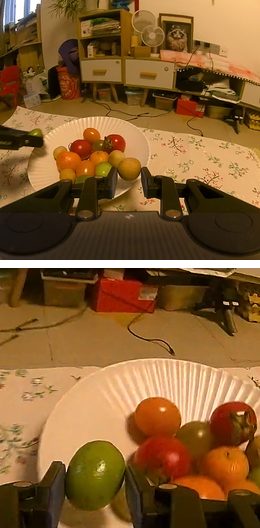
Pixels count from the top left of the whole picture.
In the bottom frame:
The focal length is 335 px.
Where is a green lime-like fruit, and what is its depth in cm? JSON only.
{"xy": [94, 475], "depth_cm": 14.2}
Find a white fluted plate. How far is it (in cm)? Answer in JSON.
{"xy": [177, 381], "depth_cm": 27.7}
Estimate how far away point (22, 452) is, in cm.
24.0
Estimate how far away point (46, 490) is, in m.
0.115
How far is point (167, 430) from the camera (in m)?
0.234
